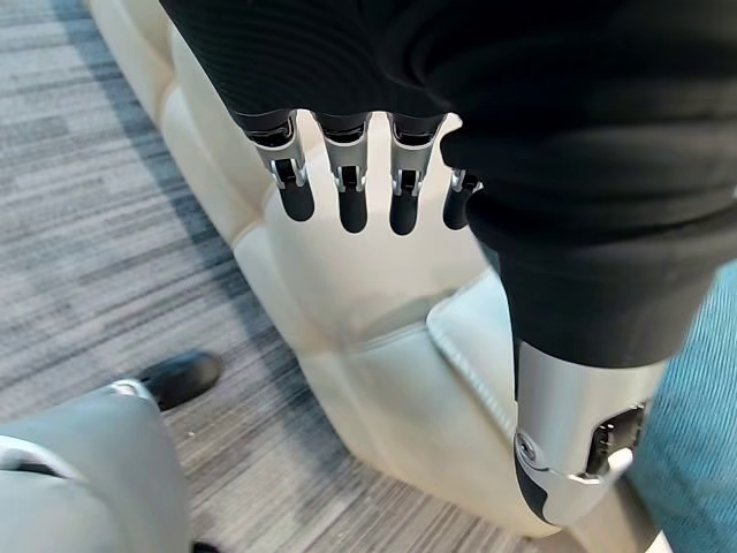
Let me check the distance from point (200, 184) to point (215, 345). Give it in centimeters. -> Around 25.0 centimeters.
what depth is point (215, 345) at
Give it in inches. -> Around 23.2 inches.
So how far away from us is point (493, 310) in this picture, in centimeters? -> Around 32.1 centimeters.
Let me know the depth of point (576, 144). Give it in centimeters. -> Around 4.2 centimeters.
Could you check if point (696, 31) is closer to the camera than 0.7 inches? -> No.
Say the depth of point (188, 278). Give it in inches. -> Around 23.1 inches.
